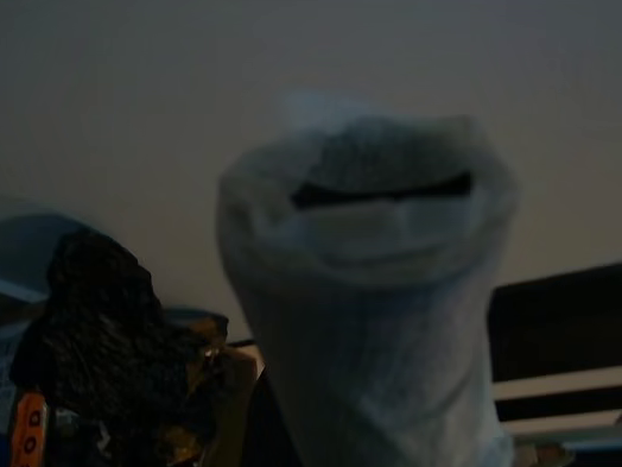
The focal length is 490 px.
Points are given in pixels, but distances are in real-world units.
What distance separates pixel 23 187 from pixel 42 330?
0.425 feet

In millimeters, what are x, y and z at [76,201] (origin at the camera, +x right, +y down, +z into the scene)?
(-197, -27, 413)

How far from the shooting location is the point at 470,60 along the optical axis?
30.6 cm

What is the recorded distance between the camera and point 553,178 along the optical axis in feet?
1.39

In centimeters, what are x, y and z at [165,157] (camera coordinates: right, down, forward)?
(-10.9, -5.7, 37.1)

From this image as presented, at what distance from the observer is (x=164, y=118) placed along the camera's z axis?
335 mm

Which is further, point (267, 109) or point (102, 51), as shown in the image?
point (267, 109)

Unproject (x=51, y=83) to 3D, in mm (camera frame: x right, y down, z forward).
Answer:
(-161, -93, 306)

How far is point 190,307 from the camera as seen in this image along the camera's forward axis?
2.072 feet

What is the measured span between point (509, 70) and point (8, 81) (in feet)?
1.04

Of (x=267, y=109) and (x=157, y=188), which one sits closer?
(x=267, y=109)

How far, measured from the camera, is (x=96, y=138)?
350mm

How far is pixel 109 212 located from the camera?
1.411ft

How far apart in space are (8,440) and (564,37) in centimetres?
59.1

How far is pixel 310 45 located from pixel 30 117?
0.19m

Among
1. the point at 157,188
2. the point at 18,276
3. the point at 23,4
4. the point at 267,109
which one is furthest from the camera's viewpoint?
the point at 18,276

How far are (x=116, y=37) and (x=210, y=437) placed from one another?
0.56m

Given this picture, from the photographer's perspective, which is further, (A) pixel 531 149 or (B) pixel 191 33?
(A) pixel 531 149

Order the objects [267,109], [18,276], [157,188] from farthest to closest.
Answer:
[18,276]
[157,188]
[267,109]

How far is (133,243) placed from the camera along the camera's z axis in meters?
0.47

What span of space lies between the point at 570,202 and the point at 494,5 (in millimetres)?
258

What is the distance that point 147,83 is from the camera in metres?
0.31

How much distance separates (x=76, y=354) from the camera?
0.47 m
